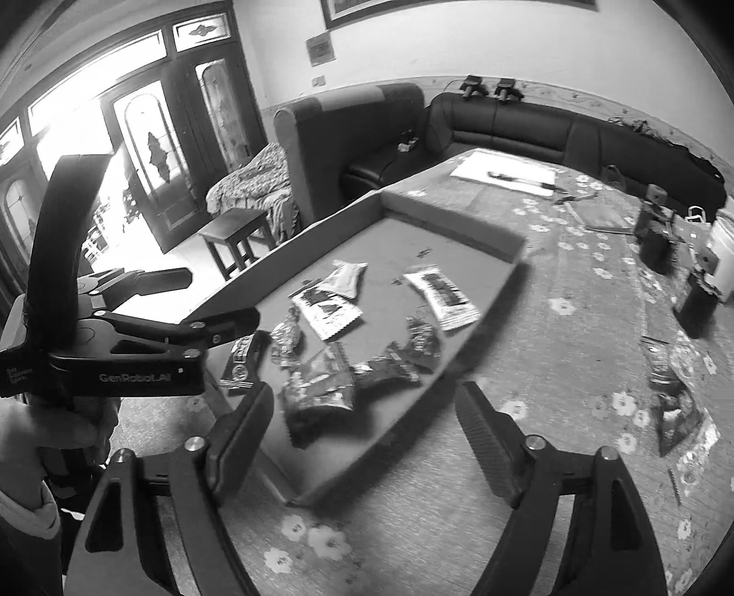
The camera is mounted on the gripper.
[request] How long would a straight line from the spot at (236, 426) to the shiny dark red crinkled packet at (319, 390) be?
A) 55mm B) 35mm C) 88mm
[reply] C
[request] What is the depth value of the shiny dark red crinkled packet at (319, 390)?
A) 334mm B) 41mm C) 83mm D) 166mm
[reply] D
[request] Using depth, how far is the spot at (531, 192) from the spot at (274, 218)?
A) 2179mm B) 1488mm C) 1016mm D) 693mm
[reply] B
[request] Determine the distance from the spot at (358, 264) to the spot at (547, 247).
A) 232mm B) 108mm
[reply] A
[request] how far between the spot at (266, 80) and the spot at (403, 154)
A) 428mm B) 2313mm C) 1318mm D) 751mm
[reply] B
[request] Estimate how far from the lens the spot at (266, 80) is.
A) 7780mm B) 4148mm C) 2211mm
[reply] C
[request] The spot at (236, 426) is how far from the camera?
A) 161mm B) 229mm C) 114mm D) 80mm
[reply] D
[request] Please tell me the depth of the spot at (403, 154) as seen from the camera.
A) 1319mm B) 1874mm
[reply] A
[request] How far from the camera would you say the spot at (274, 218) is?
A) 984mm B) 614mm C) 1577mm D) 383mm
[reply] C
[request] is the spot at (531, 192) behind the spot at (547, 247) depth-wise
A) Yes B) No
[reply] A
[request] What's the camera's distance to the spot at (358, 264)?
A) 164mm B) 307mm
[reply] B
